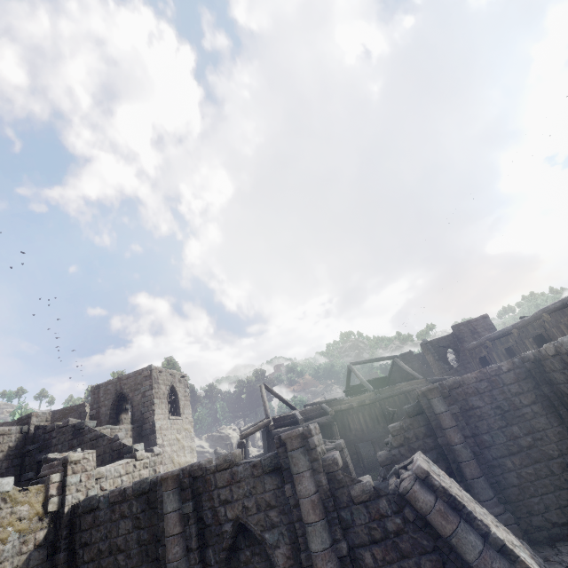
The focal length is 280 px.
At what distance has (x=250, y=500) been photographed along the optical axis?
362 inches

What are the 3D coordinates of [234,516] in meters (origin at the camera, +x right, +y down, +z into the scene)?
(-1.59, 7.50, 9.17)

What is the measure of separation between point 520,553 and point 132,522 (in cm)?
1170

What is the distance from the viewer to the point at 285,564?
8.32 meters

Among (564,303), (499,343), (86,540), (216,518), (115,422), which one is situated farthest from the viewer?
(115,422)

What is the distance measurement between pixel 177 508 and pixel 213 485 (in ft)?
4.12

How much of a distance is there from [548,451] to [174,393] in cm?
2651

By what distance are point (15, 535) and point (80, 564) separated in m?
2.38

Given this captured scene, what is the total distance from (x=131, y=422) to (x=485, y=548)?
24.1 metres

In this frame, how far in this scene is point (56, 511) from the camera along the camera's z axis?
1070 cm

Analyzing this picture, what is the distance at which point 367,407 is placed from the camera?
23328 millimetres

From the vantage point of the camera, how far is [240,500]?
9.29 m

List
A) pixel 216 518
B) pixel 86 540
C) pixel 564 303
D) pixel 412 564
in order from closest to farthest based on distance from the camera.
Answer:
1. pixel 412 564
2. pixel 216 518
3. pixel 86 540
4. pixel 564 303

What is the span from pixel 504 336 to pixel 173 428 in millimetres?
26313

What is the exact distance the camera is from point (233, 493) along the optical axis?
371 inches

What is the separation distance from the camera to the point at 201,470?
9953mm

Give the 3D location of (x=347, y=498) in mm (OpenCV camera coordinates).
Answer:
(1896, 6403, 8484)

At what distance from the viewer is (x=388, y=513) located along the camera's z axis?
8086 mm

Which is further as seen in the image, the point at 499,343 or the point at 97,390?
the point at 97,390

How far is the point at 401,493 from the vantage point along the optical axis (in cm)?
795

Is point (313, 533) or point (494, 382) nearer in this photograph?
point (313, 533)

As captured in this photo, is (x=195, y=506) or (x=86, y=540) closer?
(x=195, y=506)

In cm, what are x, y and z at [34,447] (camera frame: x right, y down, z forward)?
(-1567, 1027, 1781)
